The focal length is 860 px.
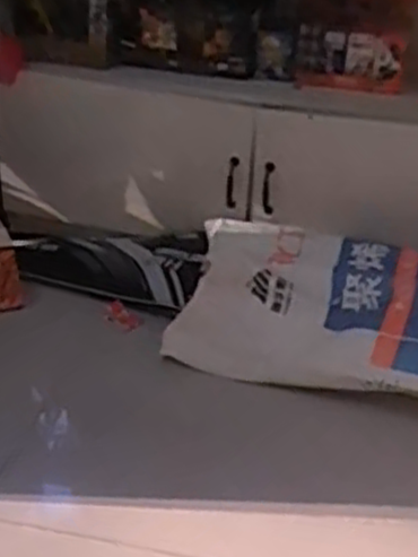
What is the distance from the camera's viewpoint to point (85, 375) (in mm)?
1667

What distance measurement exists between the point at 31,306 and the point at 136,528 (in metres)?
0.599

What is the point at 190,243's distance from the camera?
5.736ft

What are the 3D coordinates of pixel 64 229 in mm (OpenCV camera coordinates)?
(-310, -100, 1911)

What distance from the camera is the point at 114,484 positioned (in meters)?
1.666

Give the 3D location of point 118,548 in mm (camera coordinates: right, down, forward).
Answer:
(-135, 399, 1242)

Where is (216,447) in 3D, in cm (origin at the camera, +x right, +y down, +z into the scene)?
(1.4, 33.1, 165.8)

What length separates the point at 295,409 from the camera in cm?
160.9

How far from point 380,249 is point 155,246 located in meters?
0.466

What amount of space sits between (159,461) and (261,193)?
57.0 centimetres

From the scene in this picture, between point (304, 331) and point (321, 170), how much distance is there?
0.370 meters

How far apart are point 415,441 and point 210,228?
599mm

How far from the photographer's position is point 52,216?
1.882 m

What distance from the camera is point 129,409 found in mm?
1665

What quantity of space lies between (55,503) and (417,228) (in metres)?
0.926

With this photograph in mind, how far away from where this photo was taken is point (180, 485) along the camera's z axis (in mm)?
1669

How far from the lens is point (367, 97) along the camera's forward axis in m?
1.734

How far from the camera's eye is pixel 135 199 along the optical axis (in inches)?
70.61
